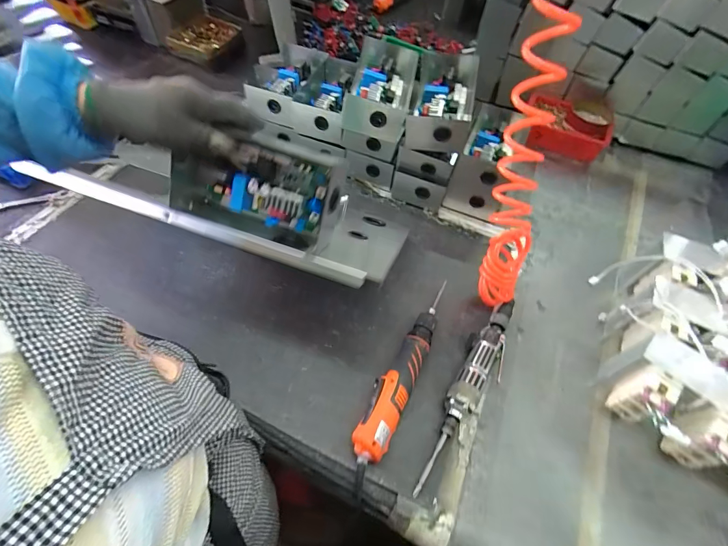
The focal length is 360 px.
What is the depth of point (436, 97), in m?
0.626
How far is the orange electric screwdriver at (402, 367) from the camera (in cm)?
53.4
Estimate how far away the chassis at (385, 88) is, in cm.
67.2
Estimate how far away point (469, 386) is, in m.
0.502
